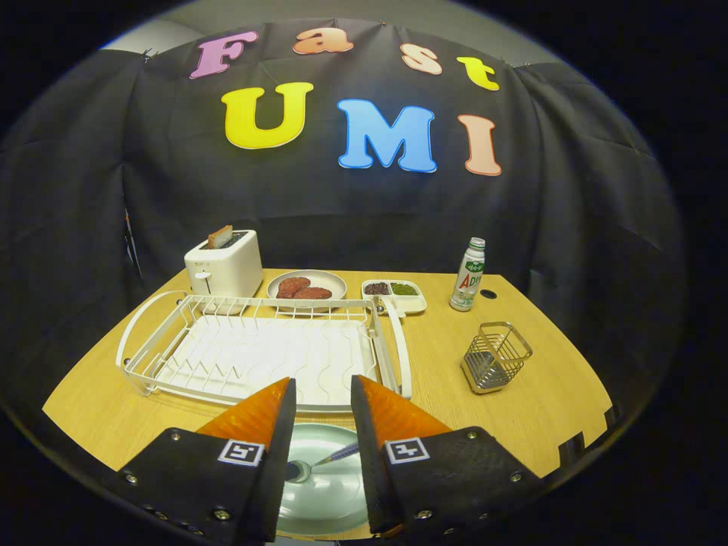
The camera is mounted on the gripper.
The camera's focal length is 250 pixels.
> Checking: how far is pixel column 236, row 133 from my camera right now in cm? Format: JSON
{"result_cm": 64.5}
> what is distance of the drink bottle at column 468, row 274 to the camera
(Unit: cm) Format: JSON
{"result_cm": 54.9}
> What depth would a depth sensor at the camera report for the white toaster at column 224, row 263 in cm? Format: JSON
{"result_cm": 43.9}
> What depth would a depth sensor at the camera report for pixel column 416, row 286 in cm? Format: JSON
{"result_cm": 68.3}
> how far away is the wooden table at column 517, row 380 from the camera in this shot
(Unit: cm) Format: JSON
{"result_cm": 35.1}
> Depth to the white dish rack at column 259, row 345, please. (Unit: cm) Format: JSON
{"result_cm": 41.3}
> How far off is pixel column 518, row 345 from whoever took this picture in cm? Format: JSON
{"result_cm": 45.5}
